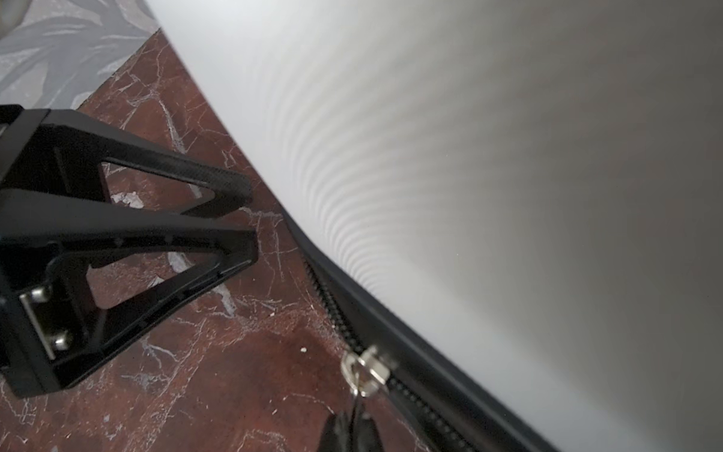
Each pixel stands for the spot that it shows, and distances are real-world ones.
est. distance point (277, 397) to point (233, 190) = 10.8 cm
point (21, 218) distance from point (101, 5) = 53.4 cm
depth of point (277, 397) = 22.0 cm
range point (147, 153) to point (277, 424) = 14.0 cm
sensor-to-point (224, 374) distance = 23.6 cm
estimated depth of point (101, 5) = 50.1 cm
